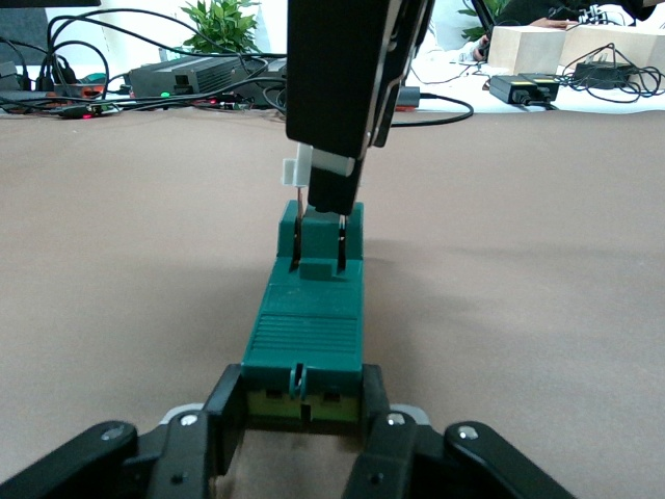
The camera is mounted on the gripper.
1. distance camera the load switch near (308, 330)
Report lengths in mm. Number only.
157
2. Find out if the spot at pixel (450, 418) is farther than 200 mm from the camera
No.
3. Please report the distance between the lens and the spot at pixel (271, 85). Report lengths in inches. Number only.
24.7
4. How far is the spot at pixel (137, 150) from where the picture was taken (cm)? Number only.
46.4
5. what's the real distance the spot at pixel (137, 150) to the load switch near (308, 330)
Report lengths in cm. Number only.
40.5
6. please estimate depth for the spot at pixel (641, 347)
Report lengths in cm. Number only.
18.6
